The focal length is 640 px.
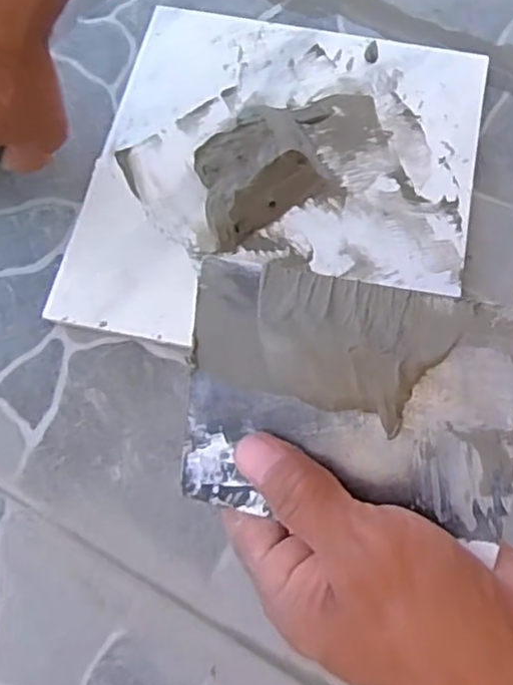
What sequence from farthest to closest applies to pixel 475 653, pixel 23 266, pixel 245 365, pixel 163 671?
pixel 23 266
pixel 163 671
pixel 245 365
pixel 475 653

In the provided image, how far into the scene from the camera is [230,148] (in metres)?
0.414

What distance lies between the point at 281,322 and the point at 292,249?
0.545ft

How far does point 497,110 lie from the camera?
1.396ft

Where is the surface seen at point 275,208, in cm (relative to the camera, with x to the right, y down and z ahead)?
(1.3, -9.1, 41.4)

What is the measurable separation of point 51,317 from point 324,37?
0.271m

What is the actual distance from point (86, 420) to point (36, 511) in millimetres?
53

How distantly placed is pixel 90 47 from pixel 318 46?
0.170 m

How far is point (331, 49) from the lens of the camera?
0.442 metres

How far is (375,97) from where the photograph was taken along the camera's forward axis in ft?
1.406

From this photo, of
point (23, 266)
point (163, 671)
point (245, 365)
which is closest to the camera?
point (245, 365)

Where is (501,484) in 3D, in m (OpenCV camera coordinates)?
(0.089, 0.049, 0.232)

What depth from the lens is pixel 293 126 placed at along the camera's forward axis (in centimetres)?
42.1

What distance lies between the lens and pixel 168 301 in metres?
0.414

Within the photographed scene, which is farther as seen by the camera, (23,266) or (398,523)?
(23,266)

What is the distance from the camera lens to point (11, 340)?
43.2 centimetres

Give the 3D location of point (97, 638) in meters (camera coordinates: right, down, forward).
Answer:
(-0.079, 0.148, 0.389)

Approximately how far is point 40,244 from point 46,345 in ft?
0.226

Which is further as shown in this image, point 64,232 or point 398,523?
point 64,232

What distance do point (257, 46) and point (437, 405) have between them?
325 millimetres

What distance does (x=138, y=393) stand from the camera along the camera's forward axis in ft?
1.362

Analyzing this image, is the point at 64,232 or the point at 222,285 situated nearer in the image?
the point at 222,285

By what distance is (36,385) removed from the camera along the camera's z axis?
423 millimetres
